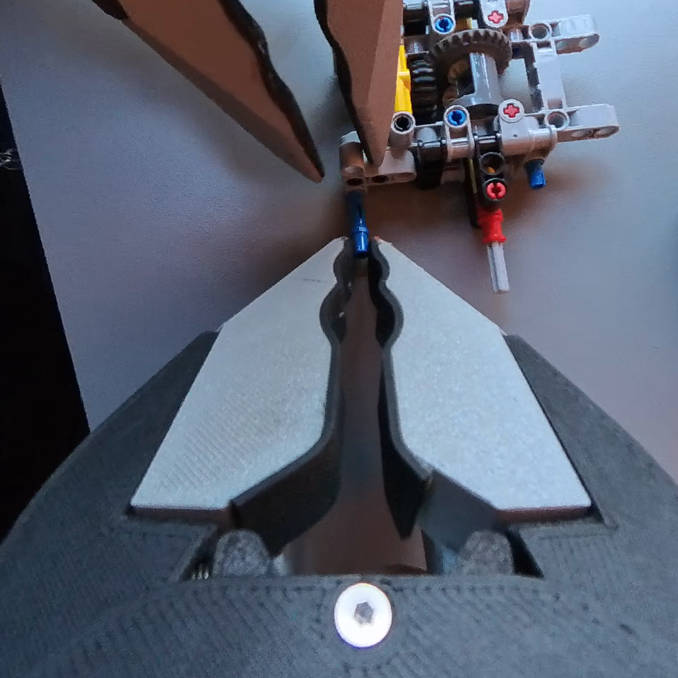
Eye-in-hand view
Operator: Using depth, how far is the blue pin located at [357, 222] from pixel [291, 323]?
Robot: I get 59 millimeters.
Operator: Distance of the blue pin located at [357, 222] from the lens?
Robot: Roughly 145 millimeters.
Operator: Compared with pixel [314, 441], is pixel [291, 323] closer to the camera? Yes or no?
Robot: No.
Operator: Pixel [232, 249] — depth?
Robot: Pixel [232, 249] sits about 159 millimeters away.
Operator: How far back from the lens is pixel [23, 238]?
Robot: Maybe 227 millimeters.
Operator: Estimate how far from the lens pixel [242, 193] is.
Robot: I'd estimate 162 millimeters.
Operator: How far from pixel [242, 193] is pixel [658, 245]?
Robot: Roughly 140 millimeters in a straight line.
